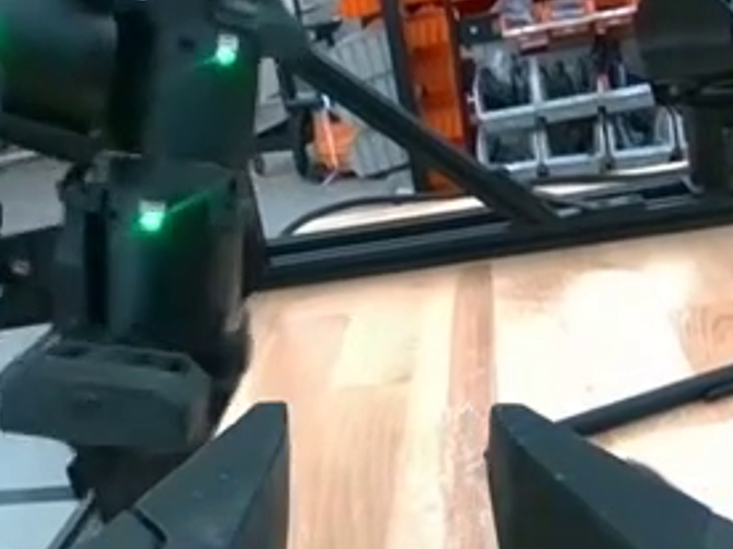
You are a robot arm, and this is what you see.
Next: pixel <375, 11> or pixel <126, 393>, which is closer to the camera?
pixel <126, 393>
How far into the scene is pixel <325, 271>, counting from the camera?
64.6 centimetres
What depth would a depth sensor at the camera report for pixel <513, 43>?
214.0 centimetres
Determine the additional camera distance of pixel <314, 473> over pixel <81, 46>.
14.3 centimetres
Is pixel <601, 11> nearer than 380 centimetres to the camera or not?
yep
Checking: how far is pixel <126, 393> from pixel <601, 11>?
203.8 centimetres
